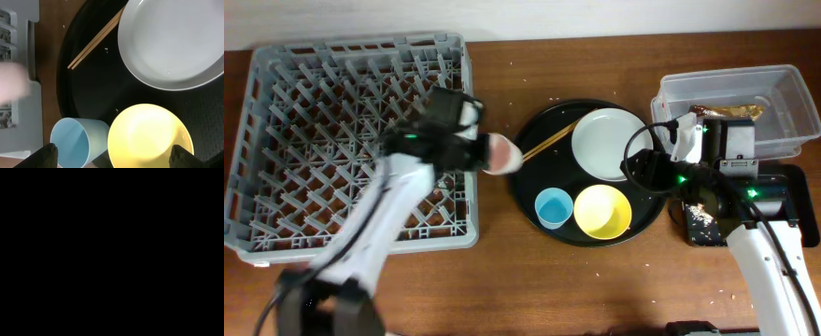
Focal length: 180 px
**How far does the camera sit from the spot at (80, 11), in centimeters? No need to be exact. Leave out the unit.**
36

**Which has the lower depth value, the spot at (41, 140) or the spot at (208, 96)?**
spot at (208, 96)

**please estimate depth for the yellow bowl at (150, 143)
In centimeters, please. No need to be exact. Leave out the unit.**
28

**How far is the light-blue cup at (72, 146) from me, looking through this camera, in centimeters? No need to be exact. Leave out the unit.**
29

**I want the one farther from the camera, the spot at (187, 17) or the spot at (126, 82).**
spot at (126, 82)

